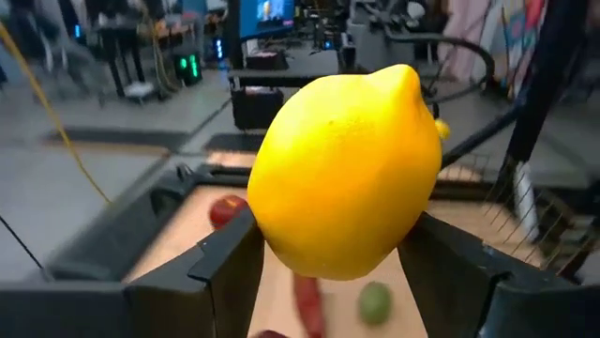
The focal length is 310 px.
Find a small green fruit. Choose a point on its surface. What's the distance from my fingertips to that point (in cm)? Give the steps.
Where the fingertips would meet: pixel (330, 225), depth ≈ 11.0 cm
Small green fruit: pixel (376, 295), depth ≈ 43.8 cm
Forward = object depth − fingertip depth = 43.8 − 11.0 = 32.8 cm
Right of the fingertips ≈ 9.7 cm
Down from the fingertips ≈ 15.9 cm
Straight-line distance = √(forward² + right² + down²) = √(32.8² + 9.7² + 15.9²) = 37.7 cm
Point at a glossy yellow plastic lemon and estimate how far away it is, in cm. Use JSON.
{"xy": [347, 168], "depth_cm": 7.7}
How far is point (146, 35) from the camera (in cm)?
405.9
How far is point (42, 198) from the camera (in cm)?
217.2
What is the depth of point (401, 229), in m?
0.086
